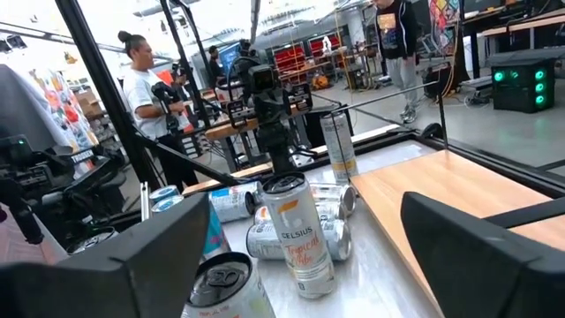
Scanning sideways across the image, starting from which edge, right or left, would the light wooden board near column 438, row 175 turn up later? left
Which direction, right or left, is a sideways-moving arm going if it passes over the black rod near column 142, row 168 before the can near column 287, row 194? right
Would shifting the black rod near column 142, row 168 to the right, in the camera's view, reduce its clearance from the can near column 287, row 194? yes
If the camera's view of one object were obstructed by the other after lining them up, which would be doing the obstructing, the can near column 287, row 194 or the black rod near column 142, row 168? the can
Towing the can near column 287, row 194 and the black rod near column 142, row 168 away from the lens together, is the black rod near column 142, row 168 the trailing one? no
